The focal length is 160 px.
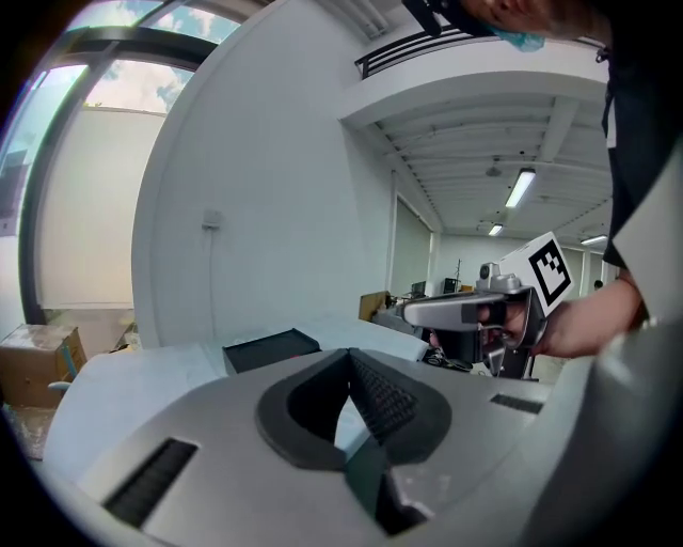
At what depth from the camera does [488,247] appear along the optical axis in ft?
13.969

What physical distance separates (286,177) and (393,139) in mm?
1688

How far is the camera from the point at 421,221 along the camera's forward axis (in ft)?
13.328

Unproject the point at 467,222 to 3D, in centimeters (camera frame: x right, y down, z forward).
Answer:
(395.6, -157.3, 429.2)

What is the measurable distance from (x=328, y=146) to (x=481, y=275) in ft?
4.839

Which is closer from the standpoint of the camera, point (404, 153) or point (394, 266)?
point (404, 153)

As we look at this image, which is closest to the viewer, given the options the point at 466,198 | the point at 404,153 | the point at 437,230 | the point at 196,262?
the point at 196,262

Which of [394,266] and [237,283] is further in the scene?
[394,266]

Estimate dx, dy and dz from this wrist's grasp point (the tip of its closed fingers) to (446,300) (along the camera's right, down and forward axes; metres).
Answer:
(0.094, -0.024, 0.034)

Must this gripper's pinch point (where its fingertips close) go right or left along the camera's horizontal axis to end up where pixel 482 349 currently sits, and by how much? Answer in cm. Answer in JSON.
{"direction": "right", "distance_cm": 17.0}

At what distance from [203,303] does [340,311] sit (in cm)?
111.5

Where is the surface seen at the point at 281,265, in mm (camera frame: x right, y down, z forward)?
(-404, -41, 992)

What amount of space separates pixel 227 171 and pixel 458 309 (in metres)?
1.063

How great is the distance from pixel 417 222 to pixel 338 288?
133.46 inches

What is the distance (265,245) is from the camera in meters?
0.894

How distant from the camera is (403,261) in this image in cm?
326.0

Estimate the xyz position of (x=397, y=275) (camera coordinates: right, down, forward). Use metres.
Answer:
(1.050, 0.064, 3.076)

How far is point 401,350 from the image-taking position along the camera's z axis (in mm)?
585

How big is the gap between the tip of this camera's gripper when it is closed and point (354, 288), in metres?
1.540

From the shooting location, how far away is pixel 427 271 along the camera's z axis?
5084mm

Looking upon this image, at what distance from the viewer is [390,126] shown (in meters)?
1.477

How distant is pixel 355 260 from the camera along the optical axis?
1608 mm

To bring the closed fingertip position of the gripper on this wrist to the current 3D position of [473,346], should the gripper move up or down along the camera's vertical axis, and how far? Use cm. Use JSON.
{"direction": "down", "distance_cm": 4.2}

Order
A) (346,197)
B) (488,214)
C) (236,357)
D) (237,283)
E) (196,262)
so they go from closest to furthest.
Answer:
(236,357) < (196,262) < (237,283) < (346,197) < (488,214)

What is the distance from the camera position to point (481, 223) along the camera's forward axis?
3917mm

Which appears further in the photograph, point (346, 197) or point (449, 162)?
point (449, 162)

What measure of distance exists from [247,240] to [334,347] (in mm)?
721
